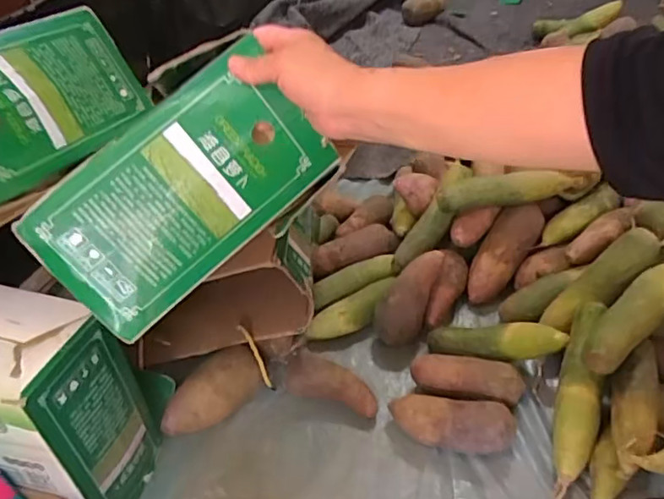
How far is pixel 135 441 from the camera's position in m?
0.72

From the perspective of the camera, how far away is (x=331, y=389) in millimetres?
805

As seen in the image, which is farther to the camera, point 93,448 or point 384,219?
point 384,219

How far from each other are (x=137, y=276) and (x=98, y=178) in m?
0.09

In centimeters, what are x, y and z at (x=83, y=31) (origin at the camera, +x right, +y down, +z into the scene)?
(-27.5, -24.0, 62.1)

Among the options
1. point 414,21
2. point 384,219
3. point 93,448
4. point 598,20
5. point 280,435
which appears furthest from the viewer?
point 414,21

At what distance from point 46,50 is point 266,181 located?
0.921 ft

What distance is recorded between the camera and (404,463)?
744 mm

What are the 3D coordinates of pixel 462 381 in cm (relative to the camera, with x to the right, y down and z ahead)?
(17.9, 18.2, 77.3)

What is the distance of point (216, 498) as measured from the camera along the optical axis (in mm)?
737

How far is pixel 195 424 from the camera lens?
2.573 feet

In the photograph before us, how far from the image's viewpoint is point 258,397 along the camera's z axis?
0.84m

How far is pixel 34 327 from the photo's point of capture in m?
0.63

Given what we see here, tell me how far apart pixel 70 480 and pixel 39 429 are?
95 millimetres

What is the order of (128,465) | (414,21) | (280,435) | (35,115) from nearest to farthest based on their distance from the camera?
1. (35,115)
2. (128,465)
3. (280,435)
4. (414,21)

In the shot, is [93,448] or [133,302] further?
[93,448]

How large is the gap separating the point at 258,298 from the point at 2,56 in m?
0.48

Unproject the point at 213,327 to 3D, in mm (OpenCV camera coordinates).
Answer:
(-187, 123, 885)

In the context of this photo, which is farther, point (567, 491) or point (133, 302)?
point (567, 491)

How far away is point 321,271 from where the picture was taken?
99.5 cm

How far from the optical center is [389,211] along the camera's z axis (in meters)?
1.08

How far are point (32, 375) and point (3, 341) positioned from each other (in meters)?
0.08

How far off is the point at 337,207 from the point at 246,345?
37.2cm
